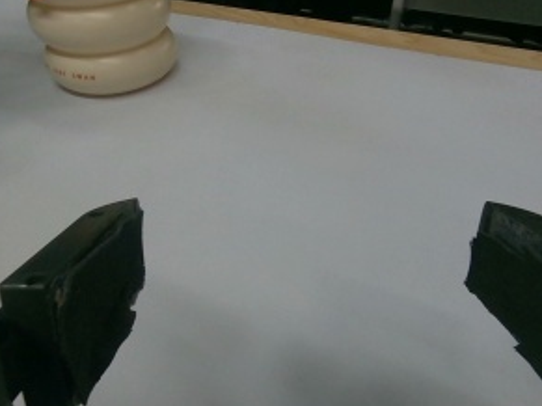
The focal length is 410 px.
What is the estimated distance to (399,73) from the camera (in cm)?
32.9

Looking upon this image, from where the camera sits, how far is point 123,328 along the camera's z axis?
8.2 cm

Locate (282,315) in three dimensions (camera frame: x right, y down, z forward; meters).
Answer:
(0.005, 0.047, 0.171)

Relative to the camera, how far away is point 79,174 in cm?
23.9

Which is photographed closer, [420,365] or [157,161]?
[420,365]

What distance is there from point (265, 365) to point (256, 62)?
266mm

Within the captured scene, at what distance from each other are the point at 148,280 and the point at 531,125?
10.33 inches

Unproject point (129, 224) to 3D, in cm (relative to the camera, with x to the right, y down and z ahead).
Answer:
(-3.0, 0.4, 8.5)

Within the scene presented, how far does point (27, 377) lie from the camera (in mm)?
64

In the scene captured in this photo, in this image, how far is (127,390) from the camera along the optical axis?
14.9 centimetres

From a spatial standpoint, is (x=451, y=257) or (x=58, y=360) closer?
(x=58, y=360)

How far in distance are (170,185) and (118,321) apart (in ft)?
0.516

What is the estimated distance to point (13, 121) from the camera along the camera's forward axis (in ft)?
0.923

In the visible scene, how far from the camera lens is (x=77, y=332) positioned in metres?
0.066

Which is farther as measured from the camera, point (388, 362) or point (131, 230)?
point (388, 362)

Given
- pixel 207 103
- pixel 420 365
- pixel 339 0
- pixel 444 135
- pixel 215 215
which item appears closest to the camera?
pixel 420 365

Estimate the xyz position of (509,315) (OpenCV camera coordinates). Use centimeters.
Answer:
(4.8, 2.3, 8.2)

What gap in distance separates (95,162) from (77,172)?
0.012 m

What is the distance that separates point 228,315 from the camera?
0.560 feet

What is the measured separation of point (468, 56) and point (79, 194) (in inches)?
14.51

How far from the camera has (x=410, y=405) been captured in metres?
0.145

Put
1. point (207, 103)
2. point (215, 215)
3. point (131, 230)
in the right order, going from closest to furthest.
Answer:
point (131, 230) < point (215, 215) < point (207, 103)

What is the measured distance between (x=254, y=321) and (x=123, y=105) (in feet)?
0.669
